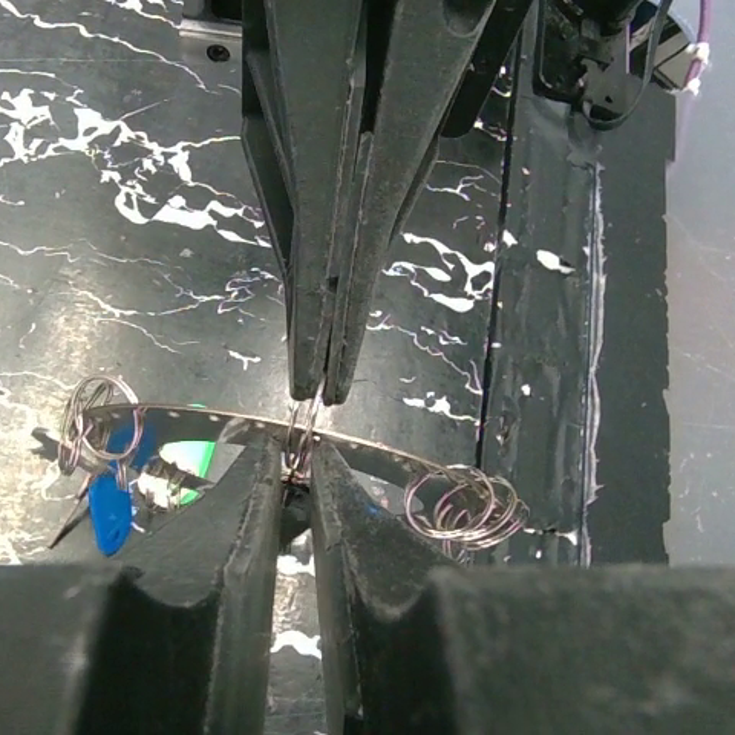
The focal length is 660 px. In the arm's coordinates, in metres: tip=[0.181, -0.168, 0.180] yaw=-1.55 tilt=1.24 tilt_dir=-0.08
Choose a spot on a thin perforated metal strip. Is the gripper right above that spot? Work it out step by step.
Thin perforated metal strip: at (386, 455)
Spot straight below the gripper: (194, 534)
Offset right in the image ≈ 0.093 m
Offset up in the image ≈ 0.041 m
Image right, in the arm's axes = (cos(yaw), sin(yaw)) = (cos(-1.55), sin(-1.55)) = (0.021, -1.000)
Image up, in the arm's axes = (-sin(yaw), cos(yaw)) = (1.000, 0.021)
Move = offset right × image right + offset up × image up = 0.093 × (0.021, -1.000) + 0.041 × (1.000, 0.021) = (0.043, -0.092) m
Target = tip + move = (0.181, -0.168) + (0.043, -0.092) = (0.224, -0.260) m
Distance to move = √(0.043² + (-0.092)²) = 0.102 m
Lined up (within 0.02 m)? 0.102 ≥ 0.02, so no
